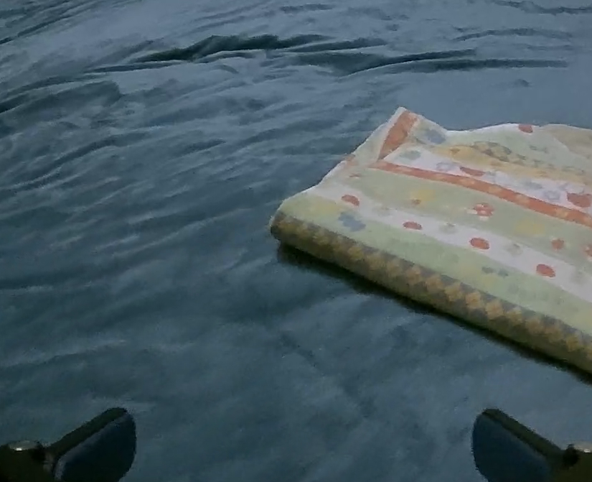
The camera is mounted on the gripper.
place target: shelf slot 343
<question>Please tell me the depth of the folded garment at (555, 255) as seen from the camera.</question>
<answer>Roughly 240 mm.</answer>
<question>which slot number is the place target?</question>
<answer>slot 343</answer>
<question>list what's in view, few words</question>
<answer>folded patterned cloth, blue-grey bedding, two gripper tips</answer>
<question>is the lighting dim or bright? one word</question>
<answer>Dim</answer>
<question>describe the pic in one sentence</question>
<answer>A folded, patterned cloth lies on a wrinkled blue-grey fabric surface, with two dark gripper tips at the bottom corners.</answer>
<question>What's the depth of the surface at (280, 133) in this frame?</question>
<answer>It's roughly 430 mm from the lens.</answer>
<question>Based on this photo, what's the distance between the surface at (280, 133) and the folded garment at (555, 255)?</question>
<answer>254 mm</answer>
